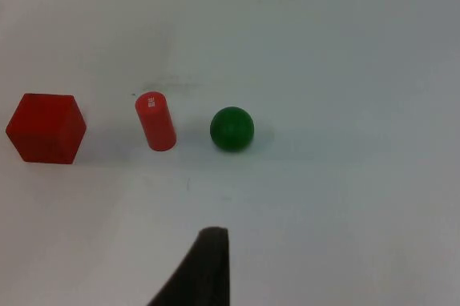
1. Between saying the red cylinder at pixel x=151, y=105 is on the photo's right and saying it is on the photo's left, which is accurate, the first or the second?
the second
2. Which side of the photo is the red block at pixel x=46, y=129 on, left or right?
left
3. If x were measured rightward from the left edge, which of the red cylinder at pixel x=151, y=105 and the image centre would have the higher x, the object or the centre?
the centre
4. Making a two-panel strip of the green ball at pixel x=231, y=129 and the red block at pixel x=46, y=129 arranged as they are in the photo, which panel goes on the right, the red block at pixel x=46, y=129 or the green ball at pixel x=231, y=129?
the green ball
